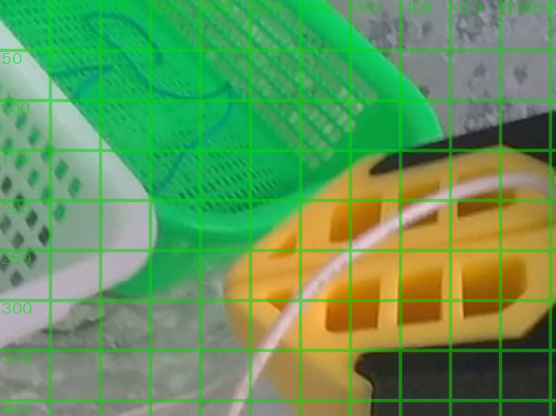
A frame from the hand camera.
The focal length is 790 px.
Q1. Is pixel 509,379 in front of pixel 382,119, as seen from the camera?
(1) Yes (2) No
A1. (1) Yes

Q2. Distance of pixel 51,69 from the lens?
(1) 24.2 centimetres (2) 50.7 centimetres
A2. (2) 50.7 centimetres

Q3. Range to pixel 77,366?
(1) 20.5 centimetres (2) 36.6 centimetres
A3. (2) 36.6 centimetres

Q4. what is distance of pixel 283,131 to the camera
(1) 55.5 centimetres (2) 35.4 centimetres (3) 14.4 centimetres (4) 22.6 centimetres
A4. (1) 55.5 centimetres

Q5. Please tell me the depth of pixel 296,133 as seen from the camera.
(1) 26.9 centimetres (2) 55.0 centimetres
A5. (2) 55.0 centimetres

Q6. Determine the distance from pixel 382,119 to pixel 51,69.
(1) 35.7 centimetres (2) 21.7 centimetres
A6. (2) 21.7 centimetres

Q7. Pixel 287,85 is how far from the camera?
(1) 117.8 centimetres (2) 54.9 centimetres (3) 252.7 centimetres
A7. (2) 54.9 centimetres

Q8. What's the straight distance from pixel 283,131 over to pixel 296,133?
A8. 1.0 centimetres.

